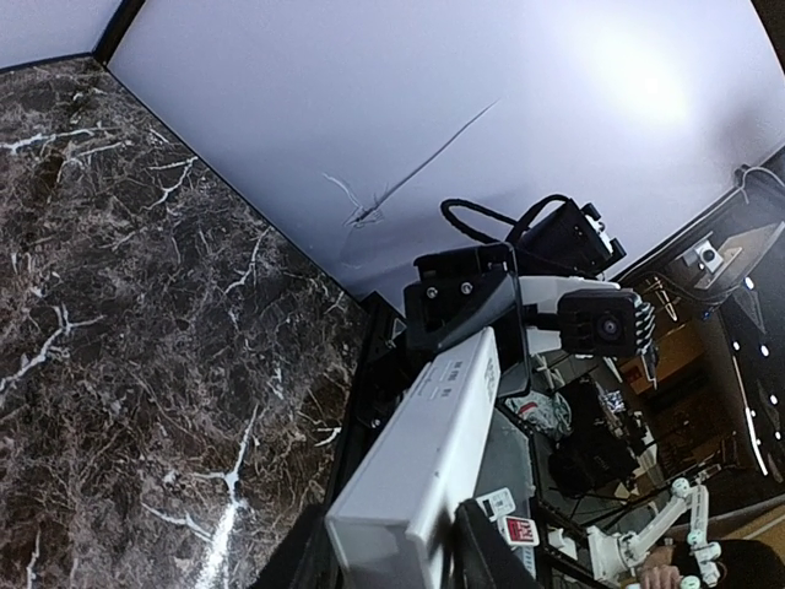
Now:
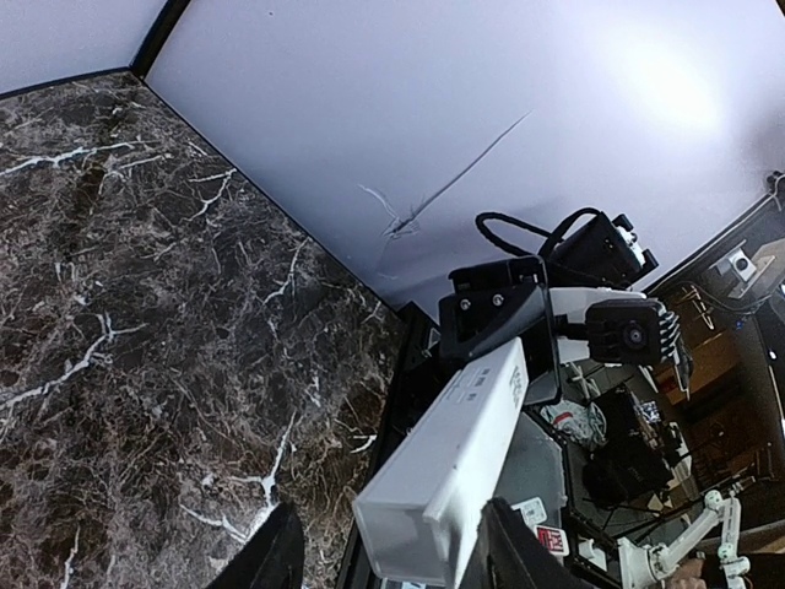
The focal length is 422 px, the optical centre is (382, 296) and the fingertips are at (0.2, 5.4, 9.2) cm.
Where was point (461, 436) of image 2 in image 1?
[440, 437]
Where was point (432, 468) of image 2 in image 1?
[410, 474]
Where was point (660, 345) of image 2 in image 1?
[635, 337]
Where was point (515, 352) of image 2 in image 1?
[488, 344]
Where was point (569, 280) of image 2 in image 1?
[539, 268]
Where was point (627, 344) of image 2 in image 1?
[601, 335]
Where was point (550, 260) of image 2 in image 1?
[518, 248]
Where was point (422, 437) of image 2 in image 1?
[395, 437]
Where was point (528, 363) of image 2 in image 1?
[499, 355]
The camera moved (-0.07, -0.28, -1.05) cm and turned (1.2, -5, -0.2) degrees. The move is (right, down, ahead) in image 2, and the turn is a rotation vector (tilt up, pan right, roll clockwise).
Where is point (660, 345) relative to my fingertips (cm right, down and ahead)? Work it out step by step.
Same point in image 1: (635, 337)
Lens distortion: too large to triangulate
Depth ≈ 19.3 cm
Right of the camera ≈ 15.0 cm
Down from the camera ≈ 2.7 cm
From the fingertips = (right, down, depth) - fingertips = (15.0, 2.7, 19.3) - (0.2, 5.4, 9.2) = (14.8, -2.7, 10.1) cm
Between the fingers? no
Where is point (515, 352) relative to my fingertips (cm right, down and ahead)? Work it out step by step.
Same point in image 1: (488, 344)
Lens distortion: too large to triangulate
Depth ≈ 20.2 cm
Right of the camera ≈ 6.6 cm
Down from the camera ≈ 2.8 cm
From the fingertips = (right, down, depth) - fingertips = (6.6, 2.8, 20.2) - (0.2, 5.4, 9.2) = (6.4, -2.6, 11.0) cm
Between the fingers? no
